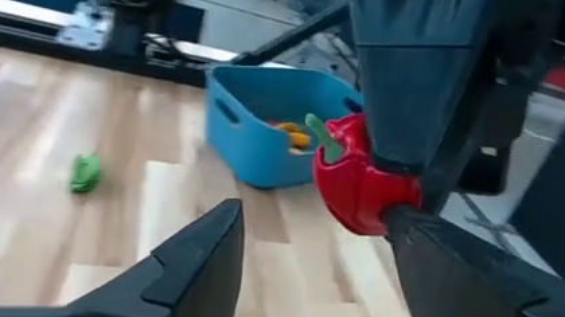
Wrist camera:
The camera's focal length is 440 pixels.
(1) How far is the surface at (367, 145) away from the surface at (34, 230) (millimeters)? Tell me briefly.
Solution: They're about 299 millimetres apart.
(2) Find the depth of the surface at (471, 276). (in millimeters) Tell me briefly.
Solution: Maybe 70 millimetres.
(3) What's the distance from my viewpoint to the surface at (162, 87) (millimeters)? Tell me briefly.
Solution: The camera is 583 millimetres from the surface at (162, 87).
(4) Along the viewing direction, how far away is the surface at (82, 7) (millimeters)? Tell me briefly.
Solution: I'd say 681 millimetres.
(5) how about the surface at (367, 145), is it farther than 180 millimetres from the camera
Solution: No
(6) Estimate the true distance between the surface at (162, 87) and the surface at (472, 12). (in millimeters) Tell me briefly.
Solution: I get 518 millimetres.
